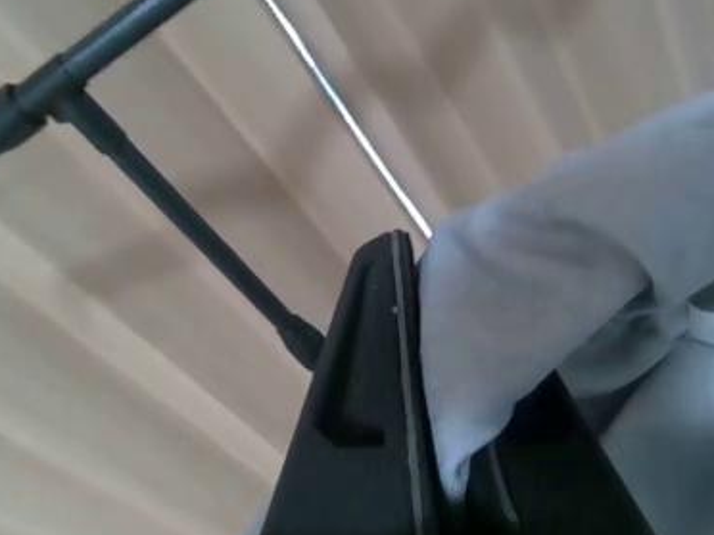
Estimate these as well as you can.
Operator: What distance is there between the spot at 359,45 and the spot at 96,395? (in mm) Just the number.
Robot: 582
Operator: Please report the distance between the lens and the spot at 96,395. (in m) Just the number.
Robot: 0.863
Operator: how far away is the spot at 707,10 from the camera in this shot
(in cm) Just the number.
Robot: 74.2
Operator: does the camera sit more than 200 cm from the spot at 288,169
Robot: No.
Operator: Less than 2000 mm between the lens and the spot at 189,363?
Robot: Yes.
